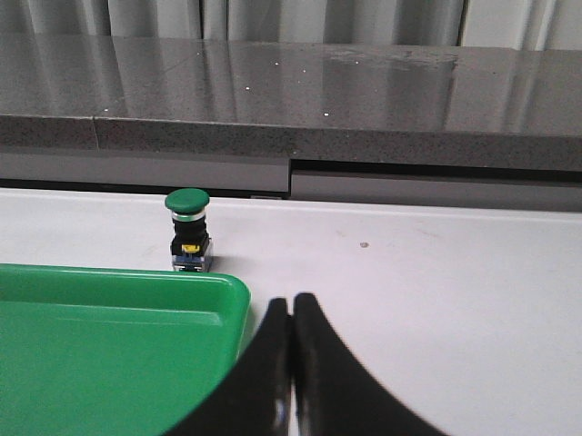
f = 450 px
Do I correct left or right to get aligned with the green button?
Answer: The green button? left.
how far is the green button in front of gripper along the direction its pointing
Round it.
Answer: 26 cm more.
